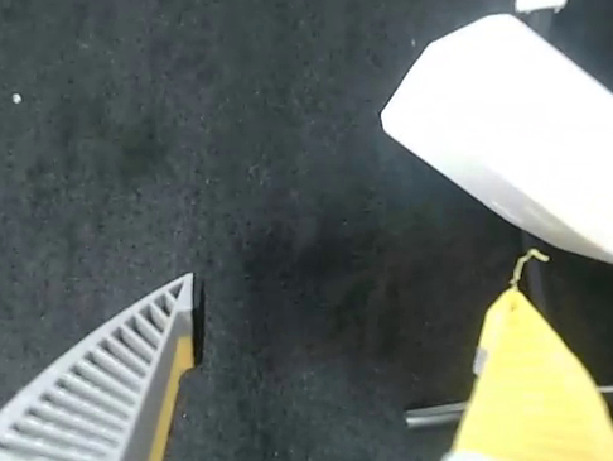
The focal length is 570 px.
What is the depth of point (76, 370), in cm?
9.8
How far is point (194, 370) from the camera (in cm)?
14.1
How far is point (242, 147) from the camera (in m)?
0.135
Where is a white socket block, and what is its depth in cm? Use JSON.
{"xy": [524, 143], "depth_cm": 9.9}
